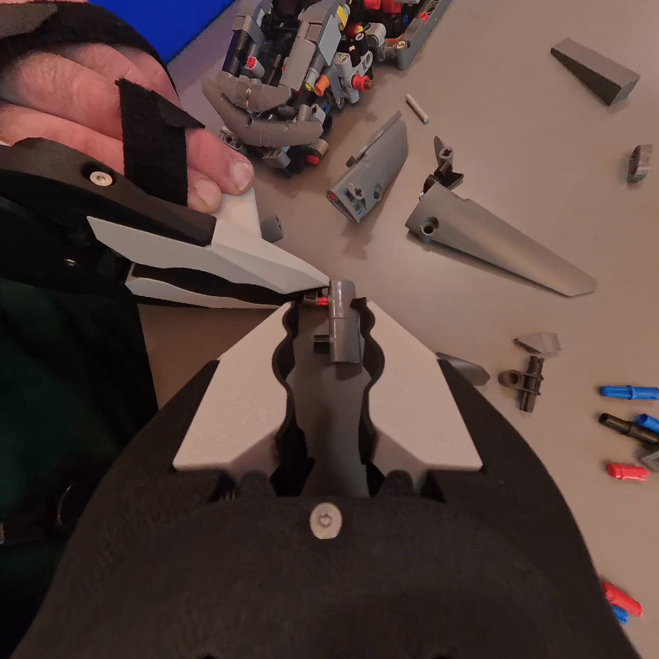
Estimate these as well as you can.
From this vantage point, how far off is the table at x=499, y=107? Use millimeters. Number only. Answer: 153
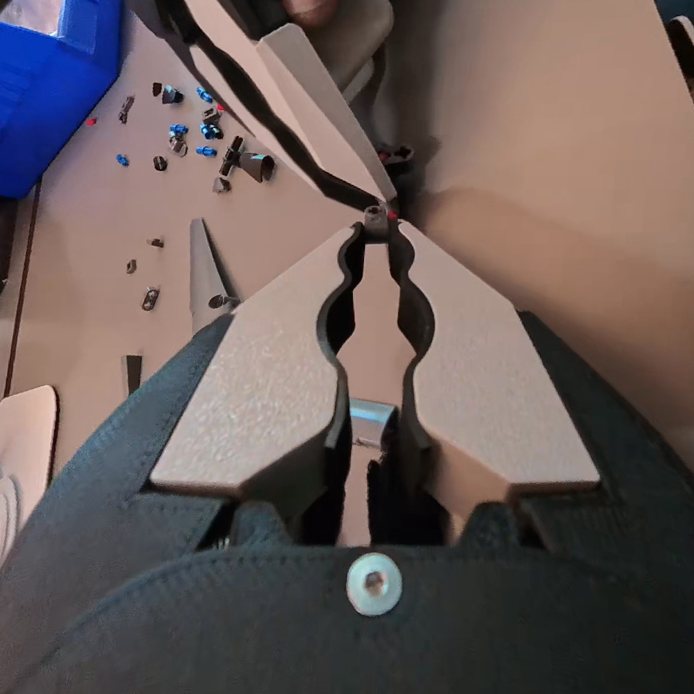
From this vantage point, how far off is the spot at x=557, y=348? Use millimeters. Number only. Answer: 84
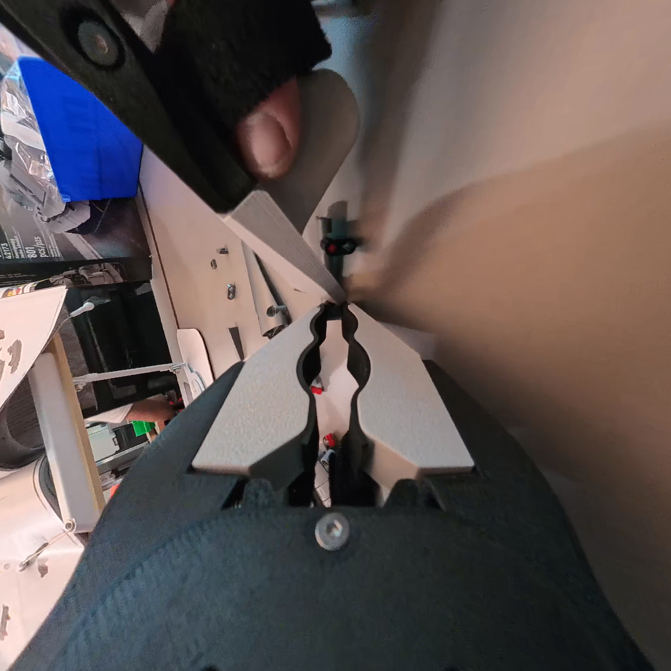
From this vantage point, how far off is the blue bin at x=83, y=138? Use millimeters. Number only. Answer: 343
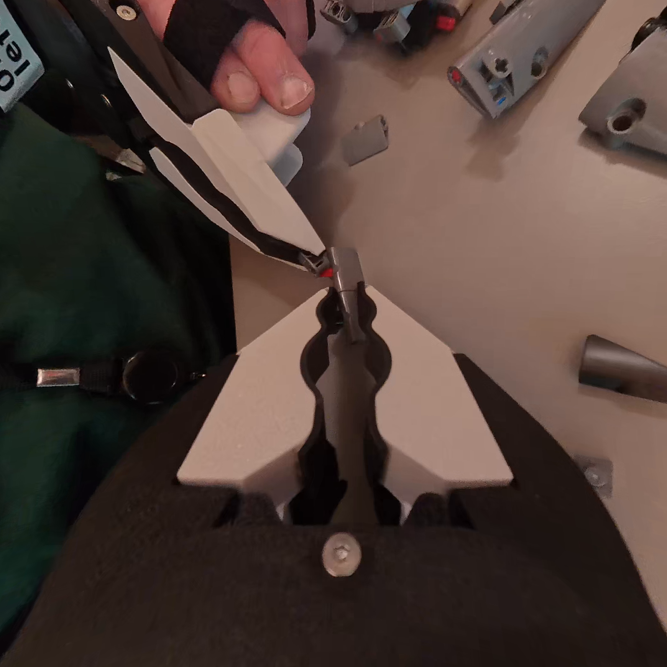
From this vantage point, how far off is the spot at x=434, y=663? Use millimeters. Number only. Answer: 41
